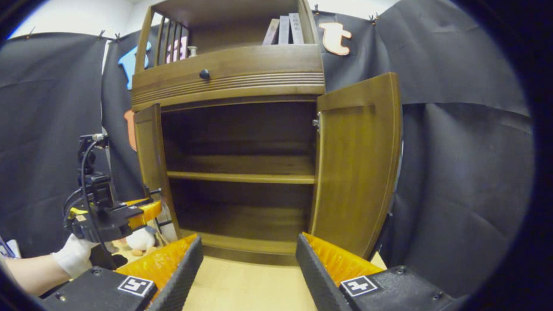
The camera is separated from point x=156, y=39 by 0.792 m.
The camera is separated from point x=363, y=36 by 0.894 m.
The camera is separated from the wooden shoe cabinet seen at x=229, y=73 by 0.421 m.
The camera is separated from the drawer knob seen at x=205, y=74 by 0.412 m.
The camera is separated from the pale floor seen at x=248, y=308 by 0.365 m.
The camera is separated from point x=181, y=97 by 0.441 m.
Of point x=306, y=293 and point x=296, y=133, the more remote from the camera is point x=296, y=133.
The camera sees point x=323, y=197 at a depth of 0.413 m.
